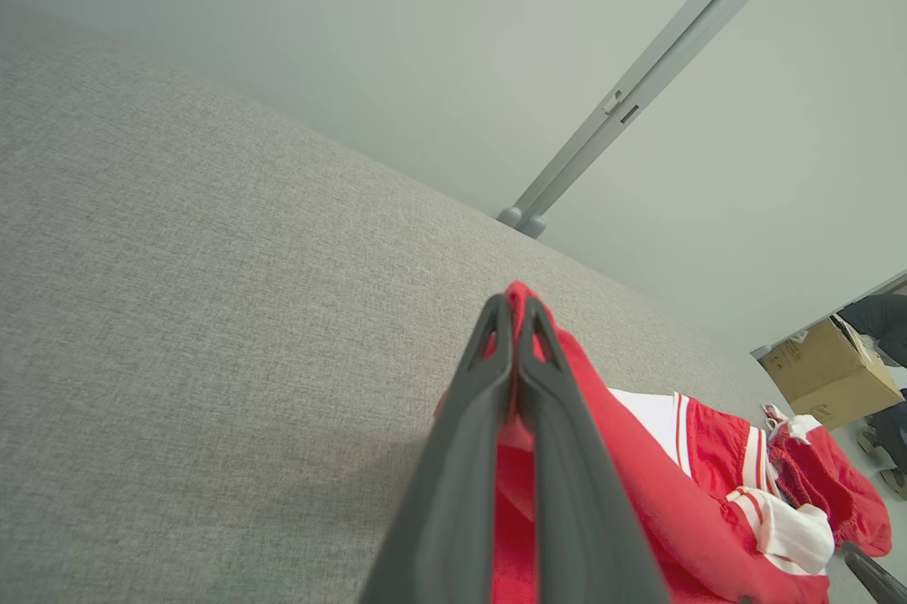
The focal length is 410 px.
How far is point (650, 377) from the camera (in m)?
0.382
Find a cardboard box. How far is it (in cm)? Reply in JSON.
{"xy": [830, 376], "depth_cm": 102.7}
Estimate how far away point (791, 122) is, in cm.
64.5
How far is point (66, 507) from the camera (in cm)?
12.4
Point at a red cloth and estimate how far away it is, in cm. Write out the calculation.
Pixel: (820, 479)
Endpoints: (779, 430), (882, 555)
Span in pixels = √((882 - 779)² + (555 - 430)²) = 162 px
True span ≈ 16.2 cm
Distance from the camera = focal length · true span / span in pixels = 410 · 16.2 / 162 = 41.0 cm
